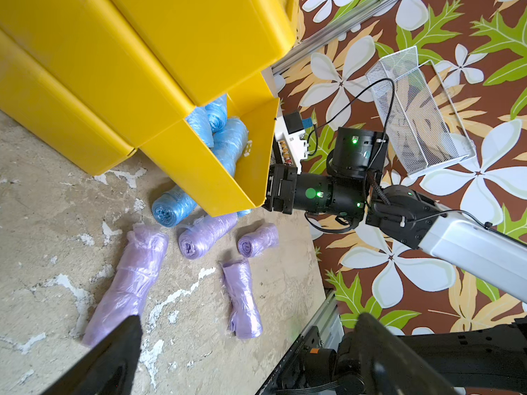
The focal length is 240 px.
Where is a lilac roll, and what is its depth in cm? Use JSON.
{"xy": [124, 299], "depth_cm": 20.9}
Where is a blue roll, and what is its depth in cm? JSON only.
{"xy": [197, 119], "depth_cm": 21.7}
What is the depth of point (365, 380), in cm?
9.0
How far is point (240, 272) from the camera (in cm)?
34.5
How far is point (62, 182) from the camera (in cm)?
21.7
